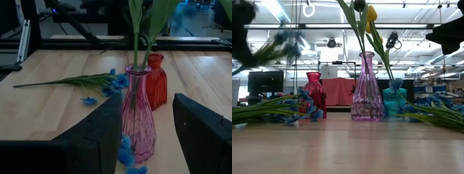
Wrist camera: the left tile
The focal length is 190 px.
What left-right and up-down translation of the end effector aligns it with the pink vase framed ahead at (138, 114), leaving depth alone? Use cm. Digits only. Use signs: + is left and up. [0.1, -9.9]
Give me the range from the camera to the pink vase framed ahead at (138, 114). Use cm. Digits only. 26.7
